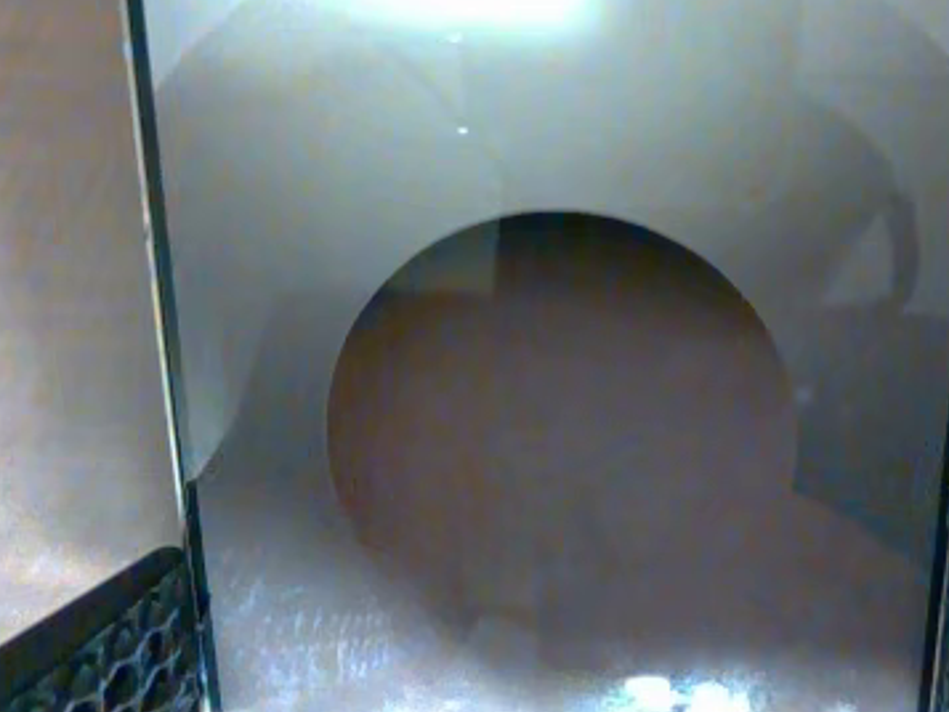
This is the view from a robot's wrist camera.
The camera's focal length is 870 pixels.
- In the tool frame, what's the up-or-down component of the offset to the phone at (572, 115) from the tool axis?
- Up: 51 mm.
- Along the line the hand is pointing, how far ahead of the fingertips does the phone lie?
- 12 mm.
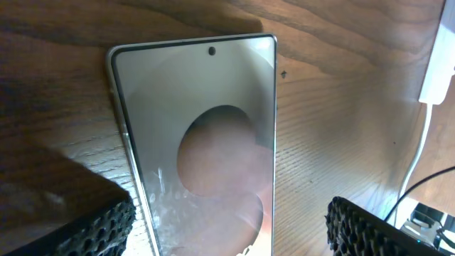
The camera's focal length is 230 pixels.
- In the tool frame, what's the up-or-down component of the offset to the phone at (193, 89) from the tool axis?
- Up: 45 mm.
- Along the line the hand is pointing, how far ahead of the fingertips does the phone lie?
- 21 mm.
